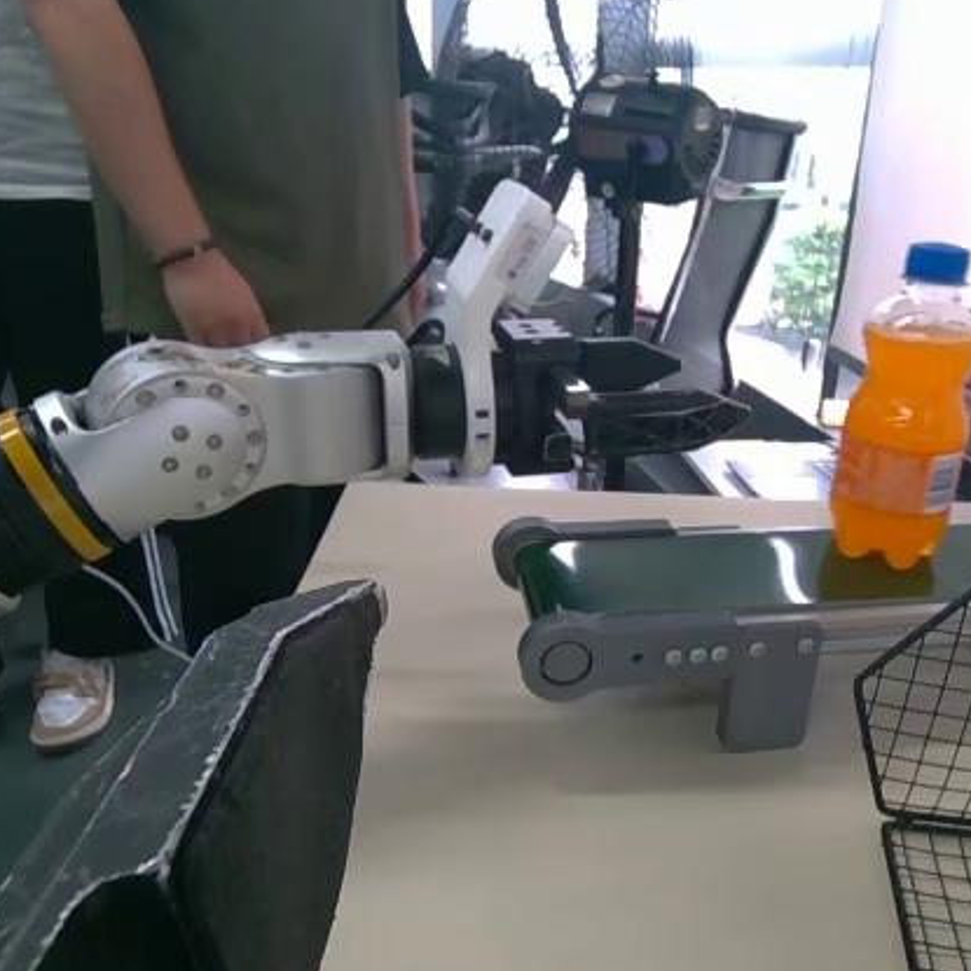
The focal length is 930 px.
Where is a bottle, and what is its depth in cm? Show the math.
Pixel: (897, 415)
Opposite edges: (877, 559), (948, 244)
Span in the image = √((948 - 877)² + (559 - 244)²) = 323 px
Actual span ≈ 15.6 cm
Distance from the camera = focal length · actual span / span in the image = 930 · 15.6 / 323 = 44.9 cm
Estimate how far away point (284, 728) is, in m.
0.072
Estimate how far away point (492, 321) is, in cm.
37.7
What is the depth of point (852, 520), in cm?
46.7
